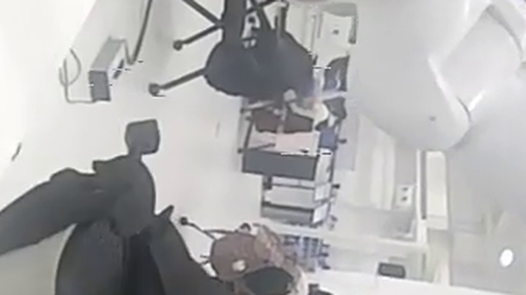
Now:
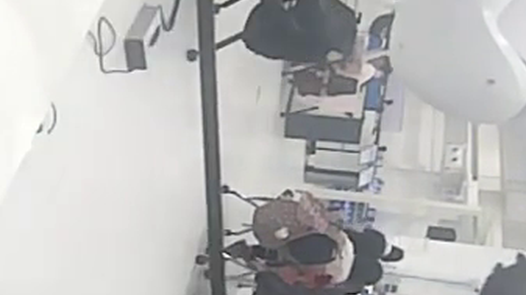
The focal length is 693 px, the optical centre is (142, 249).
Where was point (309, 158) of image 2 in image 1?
[266, 193]
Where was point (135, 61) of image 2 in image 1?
[99, 92]
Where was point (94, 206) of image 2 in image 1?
hidden
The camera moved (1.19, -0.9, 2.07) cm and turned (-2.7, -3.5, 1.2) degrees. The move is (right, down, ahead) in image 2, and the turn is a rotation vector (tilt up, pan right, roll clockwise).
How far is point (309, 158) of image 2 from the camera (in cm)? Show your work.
Match in image 1: (266, 193)
Lens distortion: small
Without the rotation = (266, 193) rotated by (2.7, 3.5, -1.2) degrees = (309, 156)
Shift in y = 156 - 158 = -2 px, too small to triangulate
Depth ≈ 488.3 cm
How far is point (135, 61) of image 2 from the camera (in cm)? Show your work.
Match in image 1: (99, 92)
Lens distortion: small
Without the rotation = (99, 92) rotated by (2.7, 3.5, -1.2) degrees = (137, 58)
Shift in y = 58 - 61 = -3 px, too small to triangulate
Depth ≈ 259.8 cm
